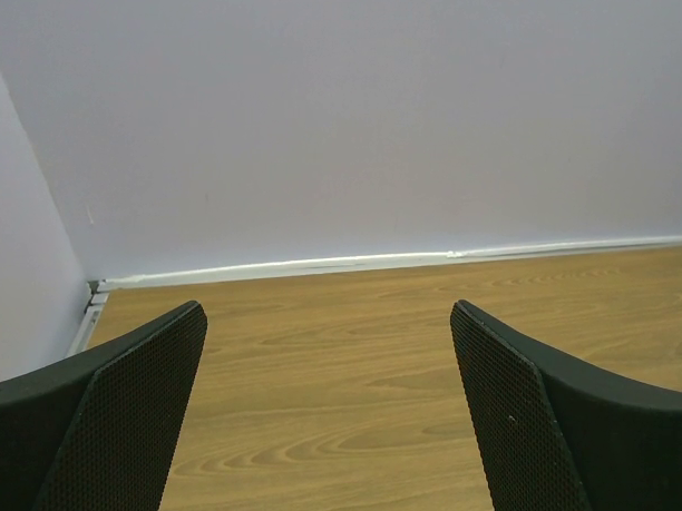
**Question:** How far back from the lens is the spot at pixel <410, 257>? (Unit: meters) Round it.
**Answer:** 0.76 m

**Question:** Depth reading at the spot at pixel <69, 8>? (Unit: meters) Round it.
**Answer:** 0.50 m

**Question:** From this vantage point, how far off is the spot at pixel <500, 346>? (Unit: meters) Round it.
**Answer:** 0.10 m

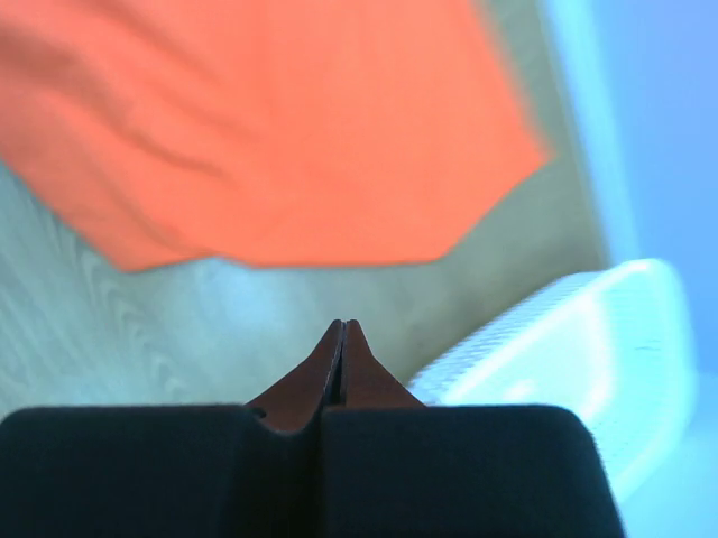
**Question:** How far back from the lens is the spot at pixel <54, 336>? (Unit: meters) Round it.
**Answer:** 0.30 m

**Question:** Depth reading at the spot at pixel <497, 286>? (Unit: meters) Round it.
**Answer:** 0.50 m

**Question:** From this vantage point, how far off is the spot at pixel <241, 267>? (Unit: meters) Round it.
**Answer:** 0.36 m

